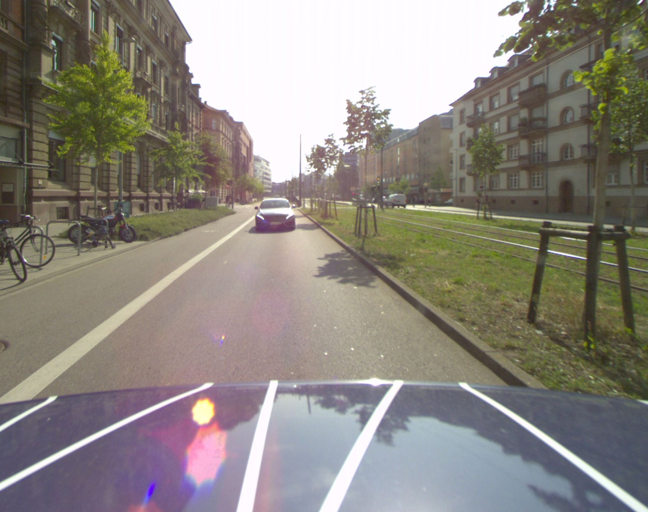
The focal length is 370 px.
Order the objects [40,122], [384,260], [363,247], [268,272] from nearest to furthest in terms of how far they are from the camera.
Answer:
[268,272], [384,260], [363,247], [40,122]

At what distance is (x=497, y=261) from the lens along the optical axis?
39.4 feet

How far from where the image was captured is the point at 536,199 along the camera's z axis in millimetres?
38831

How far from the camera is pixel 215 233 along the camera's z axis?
54.0 feet

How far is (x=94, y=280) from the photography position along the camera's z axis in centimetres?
713

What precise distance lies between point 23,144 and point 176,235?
296 inches

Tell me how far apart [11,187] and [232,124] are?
6064cm

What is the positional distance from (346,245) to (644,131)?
37.5 feet

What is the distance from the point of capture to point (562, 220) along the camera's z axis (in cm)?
3570

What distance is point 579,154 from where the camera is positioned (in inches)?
1302

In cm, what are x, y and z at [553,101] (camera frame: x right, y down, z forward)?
(2069, -1436, 3524)

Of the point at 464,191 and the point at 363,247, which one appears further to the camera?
the point at 464,191

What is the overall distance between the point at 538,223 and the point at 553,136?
30.6ft

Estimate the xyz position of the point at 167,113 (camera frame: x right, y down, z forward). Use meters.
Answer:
(-14.96, -13.38, 31.73)

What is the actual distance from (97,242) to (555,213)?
38.3 metres

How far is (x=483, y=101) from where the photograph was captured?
46.6 meters

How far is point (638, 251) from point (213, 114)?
188ft

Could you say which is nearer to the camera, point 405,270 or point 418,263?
point 405,270

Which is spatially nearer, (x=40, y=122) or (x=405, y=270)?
(x=405, y=270)

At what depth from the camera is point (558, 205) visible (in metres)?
36.1

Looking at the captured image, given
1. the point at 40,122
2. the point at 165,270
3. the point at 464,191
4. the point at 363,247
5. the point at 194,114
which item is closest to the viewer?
the point at 165,270

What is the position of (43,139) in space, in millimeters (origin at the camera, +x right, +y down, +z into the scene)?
(-12713, -5125, 14544)

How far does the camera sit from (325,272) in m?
9.44
